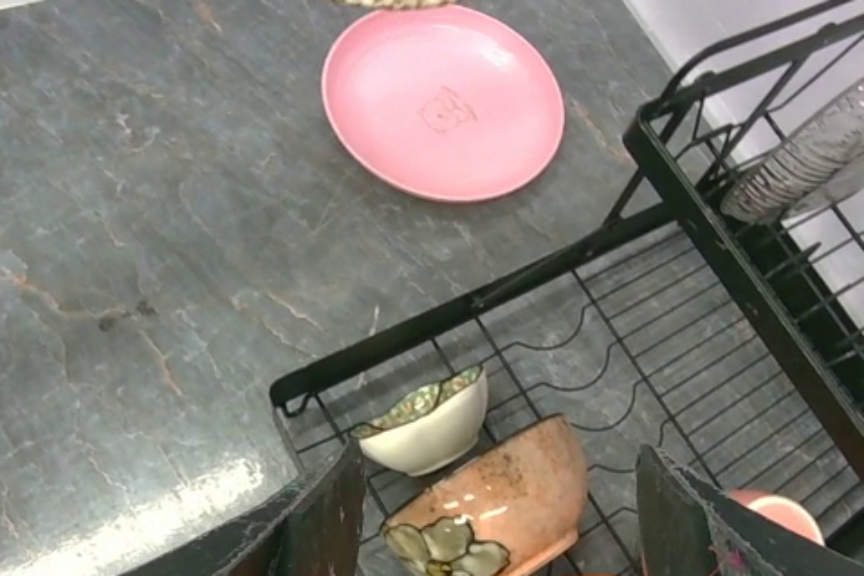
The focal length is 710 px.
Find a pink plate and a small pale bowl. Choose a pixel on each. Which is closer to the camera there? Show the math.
Pink plate: at (442, 98), depth ≈ 60.3 cm
Small pale bowl: at (430, 427), depth ≈ 41.8 cm
Compare the depths: 41.8 < 60.3
Closer: small pale bowl
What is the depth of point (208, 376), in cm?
48.5
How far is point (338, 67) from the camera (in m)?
0.57
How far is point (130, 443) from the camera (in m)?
0.46
